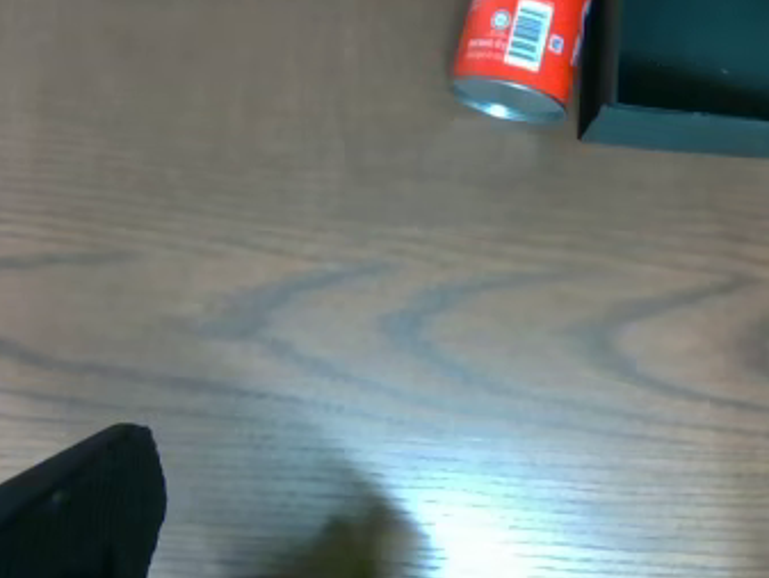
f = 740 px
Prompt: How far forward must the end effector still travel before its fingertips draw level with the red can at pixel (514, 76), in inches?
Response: Around 11.9 inches

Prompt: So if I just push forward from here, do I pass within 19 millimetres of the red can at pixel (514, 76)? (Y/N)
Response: N

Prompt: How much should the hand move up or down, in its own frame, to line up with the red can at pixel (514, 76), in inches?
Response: 1.5 inches down

